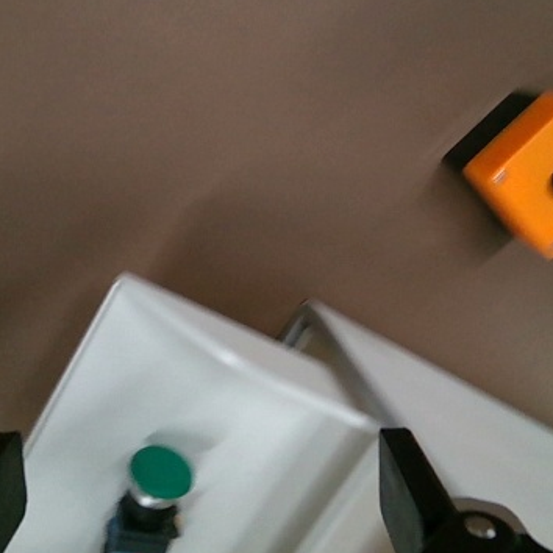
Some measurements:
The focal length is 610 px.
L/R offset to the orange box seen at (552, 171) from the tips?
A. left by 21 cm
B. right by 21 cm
B
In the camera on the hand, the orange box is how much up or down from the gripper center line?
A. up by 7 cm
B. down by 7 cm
A
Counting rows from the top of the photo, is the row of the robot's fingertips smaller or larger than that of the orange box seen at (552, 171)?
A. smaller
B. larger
B
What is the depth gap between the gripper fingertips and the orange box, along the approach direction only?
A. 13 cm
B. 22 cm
B
